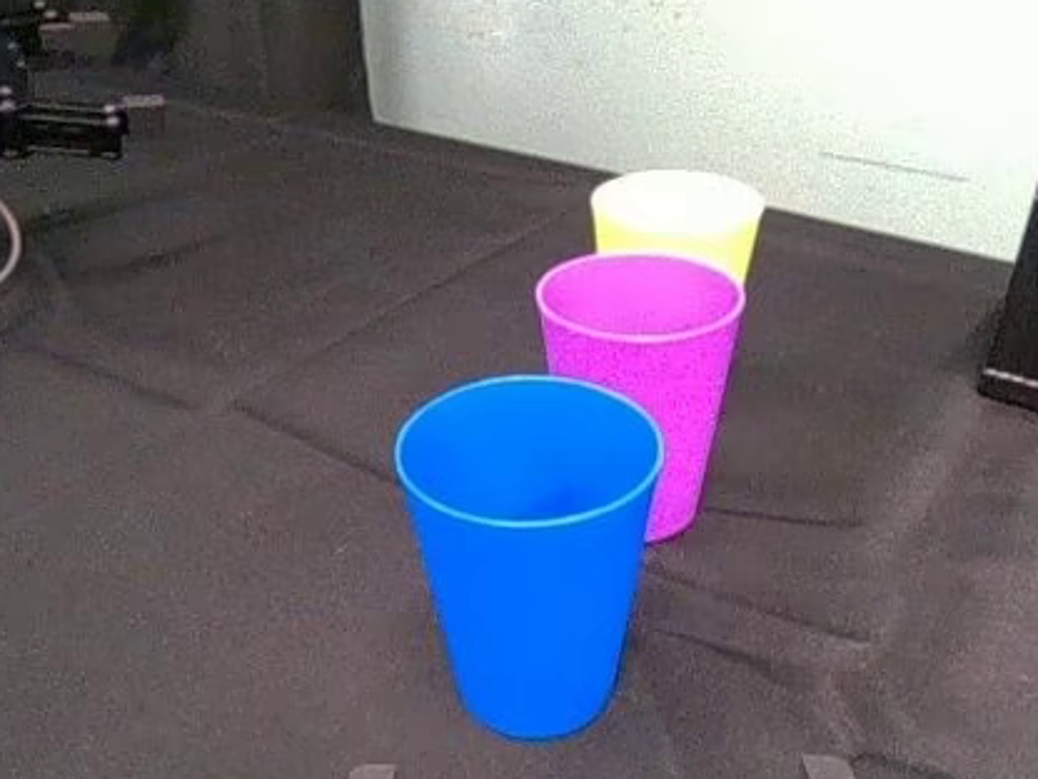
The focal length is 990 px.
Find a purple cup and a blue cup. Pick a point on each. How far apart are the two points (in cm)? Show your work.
Purple cup: at (607, 308), depth ≈ 33.4 cm
Blue cup: at (530, 473), depth ≈ 27.2 cm
Gap across the image ≈ 6.2 cm
Depth gap = 33.4 - 27.2 = 6.2 cm
Total distance = √(gap across the image² + depth gap²) = √(6.2² + 6.2²) = 8.8 cm
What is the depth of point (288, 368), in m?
0.43
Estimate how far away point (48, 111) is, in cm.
43.5
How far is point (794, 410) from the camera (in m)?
0.40
